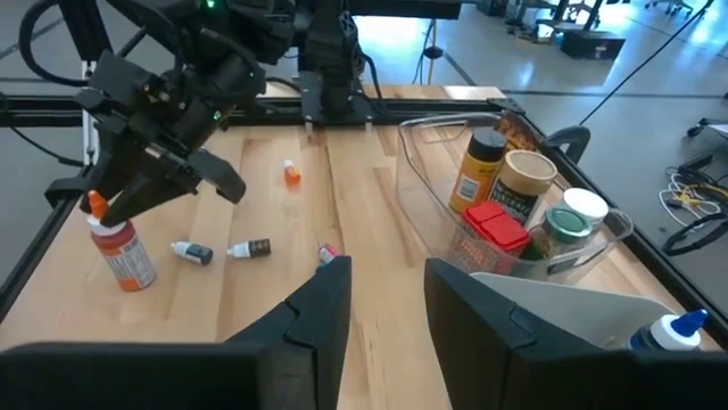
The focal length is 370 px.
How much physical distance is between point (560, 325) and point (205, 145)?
1.790 feet

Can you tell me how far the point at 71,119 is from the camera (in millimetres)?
590

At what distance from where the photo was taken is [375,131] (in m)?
0.667

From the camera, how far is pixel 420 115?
707 mm

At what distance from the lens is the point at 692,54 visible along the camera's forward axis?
4276 mm

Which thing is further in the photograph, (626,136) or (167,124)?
(626,136)

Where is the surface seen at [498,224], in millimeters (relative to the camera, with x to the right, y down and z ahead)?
(142, 18, 379)

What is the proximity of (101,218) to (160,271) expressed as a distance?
10.6 centimetres

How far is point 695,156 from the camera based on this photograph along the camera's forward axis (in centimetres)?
248.2

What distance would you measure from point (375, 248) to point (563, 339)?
0.396 metres

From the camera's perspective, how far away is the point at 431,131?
680 millimetres

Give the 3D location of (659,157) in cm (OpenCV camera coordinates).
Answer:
(198.6, -33.3, 243.5)

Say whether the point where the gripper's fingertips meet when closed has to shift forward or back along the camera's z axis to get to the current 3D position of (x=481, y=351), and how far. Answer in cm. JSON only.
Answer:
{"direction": "back", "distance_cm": 4.2}

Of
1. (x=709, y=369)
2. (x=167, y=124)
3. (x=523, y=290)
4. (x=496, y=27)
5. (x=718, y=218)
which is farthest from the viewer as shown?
(x=496, y=27)

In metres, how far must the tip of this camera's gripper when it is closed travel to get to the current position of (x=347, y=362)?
0.268

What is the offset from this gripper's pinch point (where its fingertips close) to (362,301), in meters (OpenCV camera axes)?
(-0.009, 0.082, 0.287)

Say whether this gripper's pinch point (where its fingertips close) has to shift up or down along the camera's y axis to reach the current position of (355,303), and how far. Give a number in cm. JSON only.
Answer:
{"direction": "down", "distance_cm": 8.4}

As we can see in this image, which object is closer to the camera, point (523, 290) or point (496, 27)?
point (523, 290)

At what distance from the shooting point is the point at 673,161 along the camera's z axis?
2.409m

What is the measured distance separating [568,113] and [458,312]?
3269 mm

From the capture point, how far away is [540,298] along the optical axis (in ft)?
1.140

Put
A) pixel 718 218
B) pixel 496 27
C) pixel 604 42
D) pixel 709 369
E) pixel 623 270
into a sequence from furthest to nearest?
pixel 496 27
pixel 604 42
pixel 718 218
pixel 623 270
pixel 709 369

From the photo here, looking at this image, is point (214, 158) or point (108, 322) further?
point (108, 322)

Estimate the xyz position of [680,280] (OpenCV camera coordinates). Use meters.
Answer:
(0.381, 0.087, 0.436)

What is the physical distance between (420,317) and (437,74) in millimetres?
3105

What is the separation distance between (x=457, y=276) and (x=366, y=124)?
1.948 ft

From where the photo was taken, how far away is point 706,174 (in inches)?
86.89
